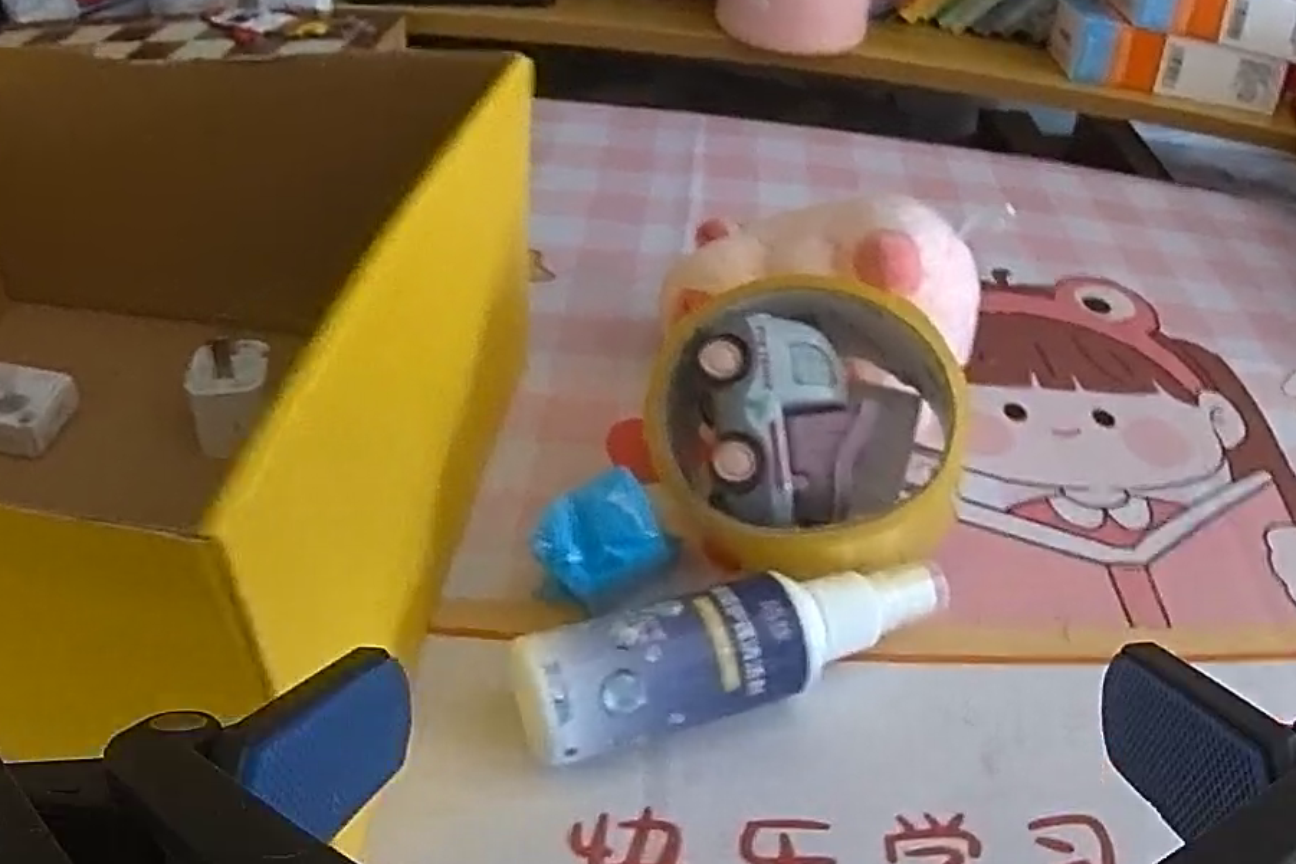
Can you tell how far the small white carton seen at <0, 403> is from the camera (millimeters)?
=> 304 millimeters
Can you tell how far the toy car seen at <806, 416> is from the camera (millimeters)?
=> 288 millimeters
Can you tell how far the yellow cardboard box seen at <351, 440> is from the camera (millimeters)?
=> 203 millimeters
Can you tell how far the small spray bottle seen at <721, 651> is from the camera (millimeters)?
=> 255 millimeters
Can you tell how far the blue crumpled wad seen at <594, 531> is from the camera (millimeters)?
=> 273 millimeters
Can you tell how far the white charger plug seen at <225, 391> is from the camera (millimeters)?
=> 307 millimeters
